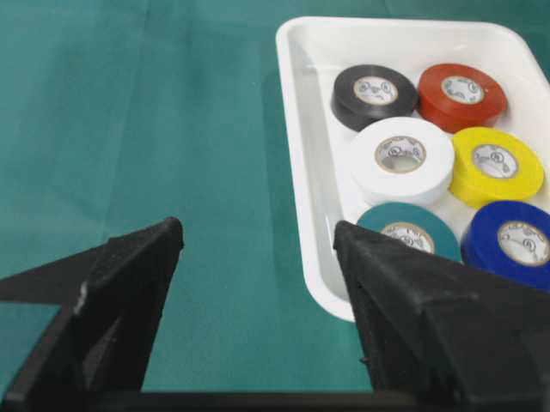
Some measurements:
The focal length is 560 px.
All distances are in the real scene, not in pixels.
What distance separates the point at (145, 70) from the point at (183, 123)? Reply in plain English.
Just about 75 millimetres.
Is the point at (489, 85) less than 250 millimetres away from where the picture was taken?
no
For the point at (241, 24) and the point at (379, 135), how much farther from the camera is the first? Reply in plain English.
Something like 127 millimetres.
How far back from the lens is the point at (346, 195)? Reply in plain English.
About 421 millimetres from the camera.
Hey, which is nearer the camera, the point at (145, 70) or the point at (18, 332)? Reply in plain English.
It looks like the point at (18, 332) is nearer.
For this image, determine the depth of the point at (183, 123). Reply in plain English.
That's 457 millimetres.
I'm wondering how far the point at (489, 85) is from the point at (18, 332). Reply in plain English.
That's roughly 475 millimetres.
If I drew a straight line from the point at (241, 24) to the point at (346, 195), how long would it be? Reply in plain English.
~230 millimetres
